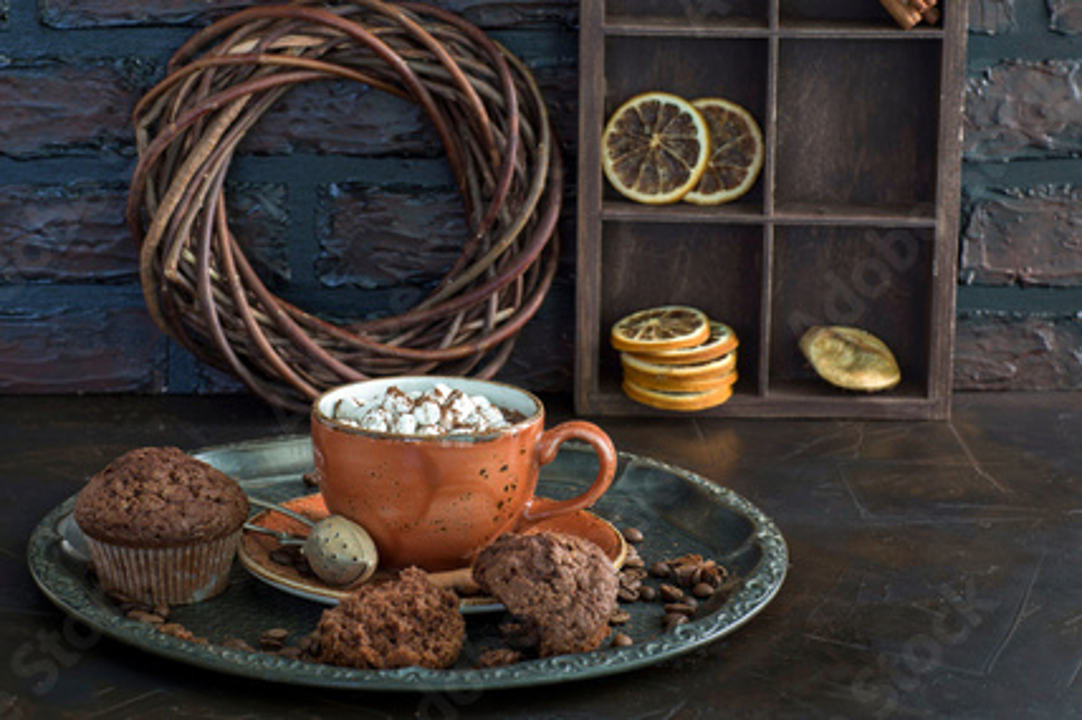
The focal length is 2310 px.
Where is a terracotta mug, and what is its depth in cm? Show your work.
Pixel: (446, 473)
Edges: (319, 476), (615, 471)
Span in pixels = √((615 − 319)² + (476 − 471)²) = 296 px
Real span ≈ 12.6 cm
Distance from the camera = focal length × real span / span in pixels = 2310 × 12.6 / 296 = 98.3 cm
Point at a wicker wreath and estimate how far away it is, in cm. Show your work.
Pixel: (390, 64)
Edges: (127, 205), (557, 180)
Span in pixels = √((557 − 127)² + (205 − 180)²) = 431 px
Real span ≈ 24.2 cm
Distance from the camera = focal length × real span / span in pixels = 2310 × 24.2 / 431 = 129.7 cm
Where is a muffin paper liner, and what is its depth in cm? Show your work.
Pixel: (165, 569)
Edges: (94, 572), (228, 569)
Span in pixels = √((228 − 94)² + (572 − 569)²) = 134 px
Real span ≈ 5.7 cm
Distance from the camera = focal length × real span / span in pixels = 2310 × 5.7 / 134 = 98.3 cm
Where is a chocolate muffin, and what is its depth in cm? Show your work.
Pixel: (160, 526)
Edges: (77, 501), (236, 546)
Span in pixels = √((236 − 77)² + (546 − 501)²) = 165 px
Real span ≈ 7.0 cm
Distance from the camera = focal length × real span / span in pixels = 2310 × 7.0 / 165 = 98.0 cm
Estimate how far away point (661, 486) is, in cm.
110.3
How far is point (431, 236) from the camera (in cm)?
136.6
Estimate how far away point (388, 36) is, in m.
1.30
